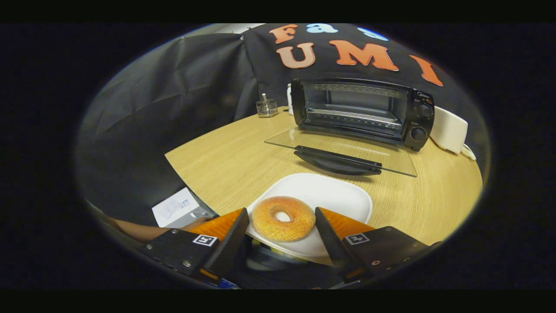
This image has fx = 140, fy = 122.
Prompt: Which of the wooden bench at (x=226, y=161) and the white plate at (x=339, y=195) is at the greater distance from the camera? Tell me briefly.
Response: The farther one is the wooden bench.

Prompt: How far does pixel (x=346, y=218) lie from the point of view of this shot (millimeters)? Tell me briefly.
Response: Maybe 109 millimetres.

Prompt: Tell me the distance between the camera and pixel (x=191, y=106). I need it in millimeters. Tell me briefly.
Response: Depth: 772 millimetres.

Prompt: Pixel (x=297, y=131) — depth (millimeters)? Tell me briefly.
Response: Its depth is about 445 millimetres.

Prompt: Work out how far pixel (x=310, y=190) is from the camera's viewpoint. I need it in millimeters. Tell me briefly.
Response: Somewhere near 212 millimetres.

Prompt: Depth of pixel (x=218, y=125) from the viewer (millimeters)? Tell me briefly.
Response: 1000 millimetres from the camera.

